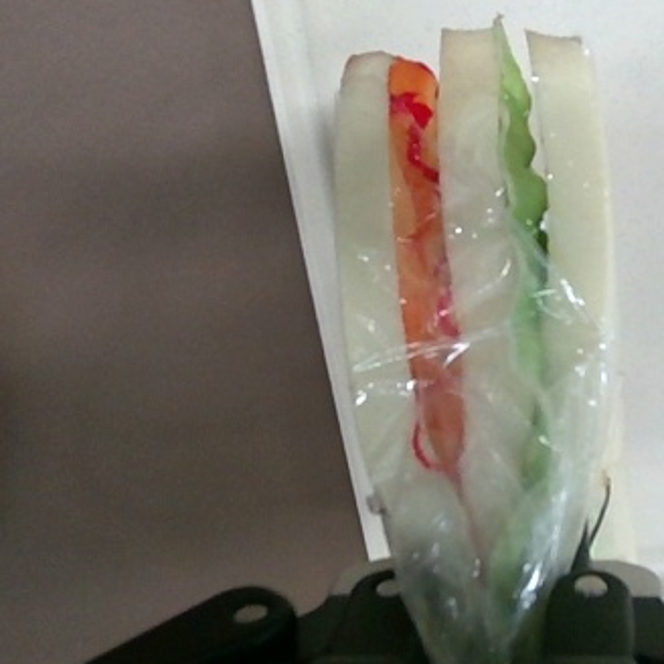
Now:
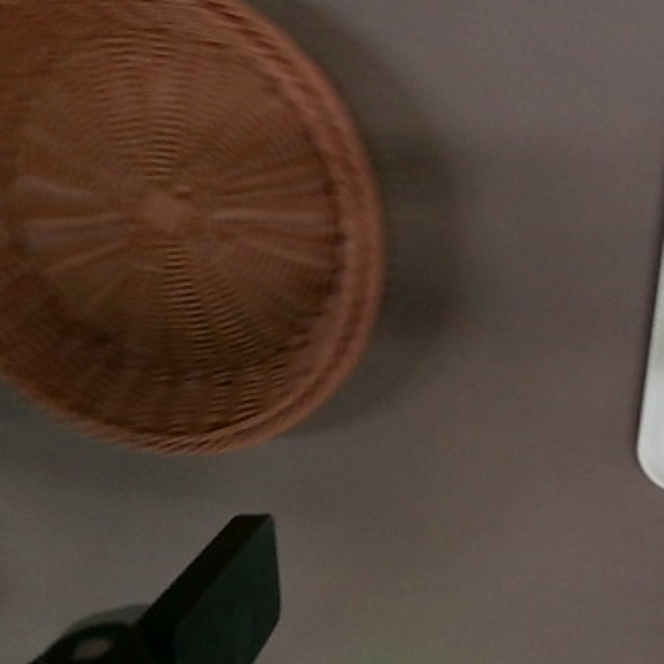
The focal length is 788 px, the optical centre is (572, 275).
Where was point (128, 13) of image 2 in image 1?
out of view
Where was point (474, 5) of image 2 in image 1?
out of view
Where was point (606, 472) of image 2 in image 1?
hidden
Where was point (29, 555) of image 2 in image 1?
out of view
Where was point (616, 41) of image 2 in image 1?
out of view
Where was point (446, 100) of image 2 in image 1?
out of view
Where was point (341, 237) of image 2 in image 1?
out of view
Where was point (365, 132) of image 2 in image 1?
out of view
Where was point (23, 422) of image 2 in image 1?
out of view
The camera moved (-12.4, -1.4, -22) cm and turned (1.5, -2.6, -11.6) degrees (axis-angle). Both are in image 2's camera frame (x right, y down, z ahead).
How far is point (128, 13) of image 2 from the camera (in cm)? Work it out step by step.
Same point in image 1: out of view, so can't triangulate
Estimated depth ≈ 43.7 cm
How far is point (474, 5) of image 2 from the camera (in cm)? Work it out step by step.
Same point in image 1: out of view, so can't triangulate
Estimated depth ≈ 44.5 cm
